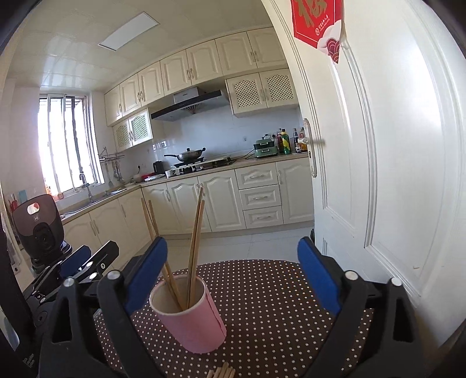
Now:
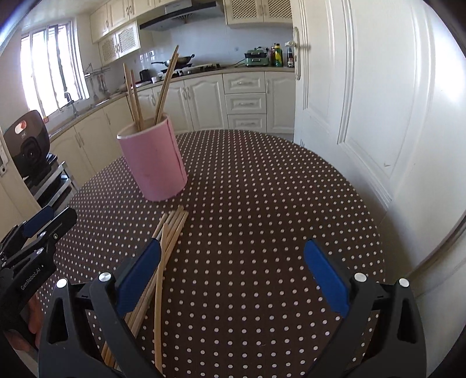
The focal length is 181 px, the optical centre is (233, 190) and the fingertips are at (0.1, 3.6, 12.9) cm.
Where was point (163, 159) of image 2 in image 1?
[204, 330]
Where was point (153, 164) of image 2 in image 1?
[193, 333]
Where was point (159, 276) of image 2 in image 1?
out of view
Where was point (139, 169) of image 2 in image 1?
[181, 336]
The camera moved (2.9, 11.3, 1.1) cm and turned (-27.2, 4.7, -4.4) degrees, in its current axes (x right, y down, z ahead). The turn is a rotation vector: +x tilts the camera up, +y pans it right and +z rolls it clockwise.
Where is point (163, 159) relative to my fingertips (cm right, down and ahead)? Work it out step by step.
Match in image 1: (204, 330)
Lens distortion: too large to triangulate
Depth ~ 22.3 cm
Right of the camera ~ -9.2 cm
Down from the camera ~ -4.2 cm
Offset = (right, down, depth) - fingertips = (-9.2, -4.2, 22.3) - (0.1, 3.6, 12.9) = (-9.3, -7.8, 9.4) cm
Would the fingertips close on that exact spot? no
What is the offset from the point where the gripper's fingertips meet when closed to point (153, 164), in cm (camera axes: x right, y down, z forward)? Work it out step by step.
Match in image 1: (193, 333)
Lens distortion: too large to triangulate
Depth ~ 21.7 cm
Right of the camera ~ -10.4 cm
Down from the camera ~ -3.5 cm
Offset = (right, down, depth) - fingertips = (-10.4, -3.5, 21.7) - (0.1, 3.6, 12.9) = (-10.5, -7.1, 8.8) cm
Would the fingertips close on that exact spot? no
